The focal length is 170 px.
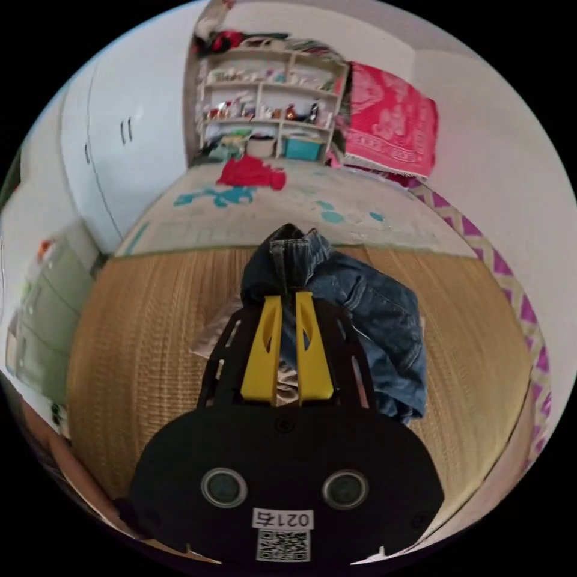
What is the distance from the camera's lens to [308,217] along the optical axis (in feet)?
2.784

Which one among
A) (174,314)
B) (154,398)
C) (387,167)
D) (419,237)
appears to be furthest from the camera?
(387,167)

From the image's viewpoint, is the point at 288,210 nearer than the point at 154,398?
No

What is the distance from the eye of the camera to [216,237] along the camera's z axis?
66.7 cm

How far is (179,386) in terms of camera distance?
34.8 centimetres

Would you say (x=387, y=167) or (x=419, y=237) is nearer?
(x=419, y=237)

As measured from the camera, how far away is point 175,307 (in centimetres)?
46.8

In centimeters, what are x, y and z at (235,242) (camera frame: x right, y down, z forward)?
(-22.9, -21.5, 66.2)

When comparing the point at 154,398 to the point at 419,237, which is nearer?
the point at 154,398

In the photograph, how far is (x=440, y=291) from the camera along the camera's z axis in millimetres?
673

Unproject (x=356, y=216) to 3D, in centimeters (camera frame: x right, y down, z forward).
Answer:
(40.5, -48.8, 95.4)

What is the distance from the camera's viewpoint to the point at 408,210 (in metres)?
1.250

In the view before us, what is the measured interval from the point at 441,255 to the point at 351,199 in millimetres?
762

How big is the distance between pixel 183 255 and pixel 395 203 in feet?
5.504

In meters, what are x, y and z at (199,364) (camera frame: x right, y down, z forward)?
(-0.238, 0.180, 0.389)

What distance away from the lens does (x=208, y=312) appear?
475 millimetres

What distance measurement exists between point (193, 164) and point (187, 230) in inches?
52.26

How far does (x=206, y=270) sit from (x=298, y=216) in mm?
538

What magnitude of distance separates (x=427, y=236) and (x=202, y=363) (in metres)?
1.521

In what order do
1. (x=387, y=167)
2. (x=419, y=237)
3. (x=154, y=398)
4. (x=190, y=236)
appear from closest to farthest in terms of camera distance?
(x=154, y=398) < (x=190, y=236) < (x=419, y=237) < (x=387, y=167)

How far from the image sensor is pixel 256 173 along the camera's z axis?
102.8 centimetres

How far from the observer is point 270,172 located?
3.438ft

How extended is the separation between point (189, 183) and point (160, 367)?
4.266ft
